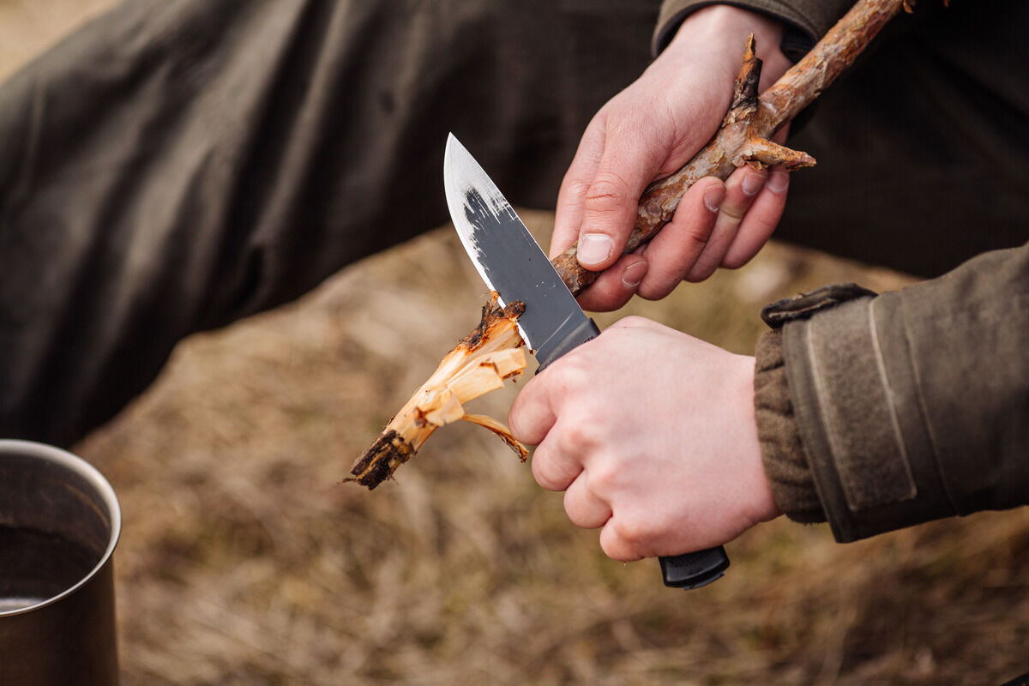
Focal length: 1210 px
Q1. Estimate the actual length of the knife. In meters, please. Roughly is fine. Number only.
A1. 0.24

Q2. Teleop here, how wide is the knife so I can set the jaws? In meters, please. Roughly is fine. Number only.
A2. 0.03

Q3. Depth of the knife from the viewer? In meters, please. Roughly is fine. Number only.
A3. 0.57

